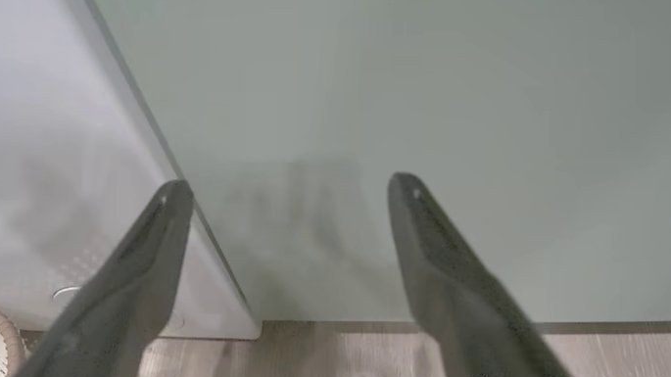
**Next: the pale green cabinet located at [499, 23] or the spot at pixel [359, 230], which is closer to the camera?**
pale green cabinet located at [499, 23]

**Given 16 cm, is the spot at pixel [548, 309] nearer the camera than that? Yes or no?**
No

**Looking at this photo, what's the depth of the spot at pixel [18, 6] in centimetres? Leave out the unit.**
15.2

